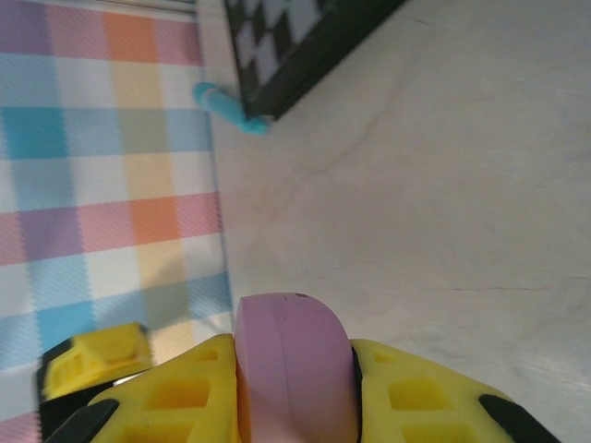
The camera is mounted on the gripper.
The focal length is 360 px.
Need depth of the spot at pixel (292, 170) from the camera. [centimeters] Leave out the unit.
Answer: 45
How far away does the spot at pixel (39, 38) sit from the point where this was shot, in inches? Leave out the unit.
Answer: 24
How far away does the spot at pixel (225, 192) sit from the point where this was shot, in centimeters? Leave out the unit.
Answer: 68
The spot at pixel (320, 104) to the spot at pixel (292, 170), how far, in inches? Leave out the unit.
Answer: 4
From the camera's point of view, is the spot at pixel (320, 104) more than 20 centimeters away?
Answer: yep
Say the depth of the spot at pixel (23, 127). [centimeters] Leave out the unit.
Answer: 61
